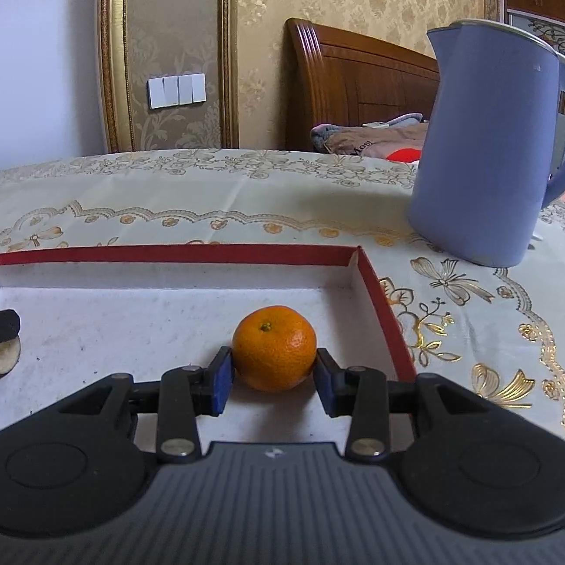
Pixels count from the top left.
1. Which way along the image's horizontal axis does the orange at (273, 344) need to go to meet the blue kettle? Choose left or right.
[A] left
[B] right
B
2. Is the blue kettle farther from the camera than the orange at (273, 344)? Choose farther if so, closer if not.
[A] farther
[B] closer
A
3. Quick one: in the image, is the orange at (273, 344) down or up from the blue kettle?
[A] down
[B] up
A
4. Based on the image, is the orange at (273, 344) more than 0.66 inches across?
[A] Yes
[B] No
A
